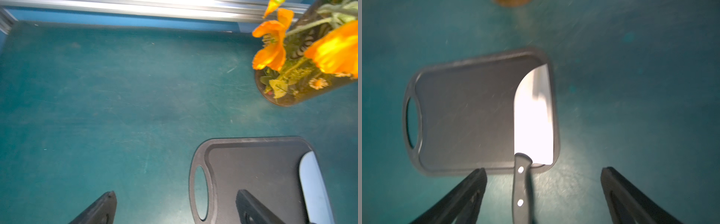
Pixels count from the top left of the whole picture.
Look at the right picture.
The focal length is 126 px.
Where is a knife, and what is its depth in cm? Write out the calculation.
Pixel: (532, 116)
Edge pixels: (514, 143), (553, 144)
Apparent span = sqrt((553 - 514)^2 + (144 - 143)^2) = 39 px
Real span: about 7.0 cm
Depth = focal length * real span / apparent span = 126 * 7.0 / 39 = 22.6 cm
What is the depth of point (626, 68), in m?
0.21
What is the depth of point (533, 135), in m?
0.22
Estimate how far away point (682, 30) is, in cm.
19.6
